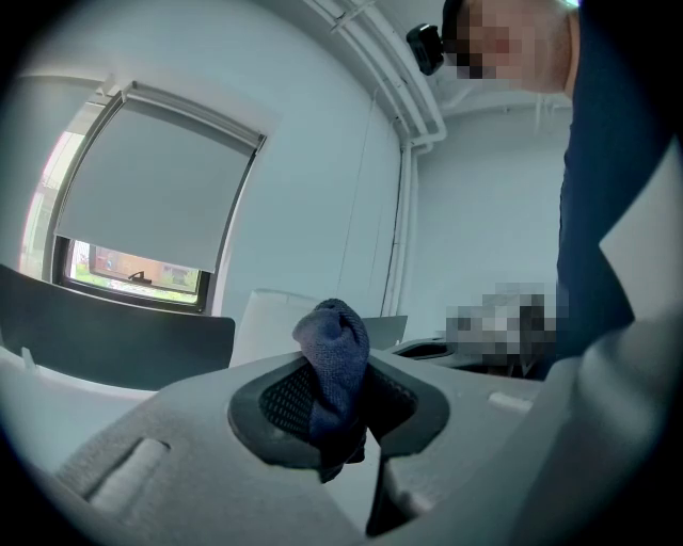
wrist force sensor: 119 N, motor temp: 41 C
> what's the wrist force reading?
119 N
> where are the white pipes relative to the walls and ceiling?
The white pipes run along the ceiling and down the wall near the corner of the room.
> How much distance lies between pixel (480, 237) and the limp cloth at pixel (333, 357), point to point, in m?
~1.482 m
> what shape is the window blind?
Flat and four-sided, roughly rectangular
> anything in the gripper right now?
Yes, a bunched-up dark blue piece of fabric is held between the black jaws.
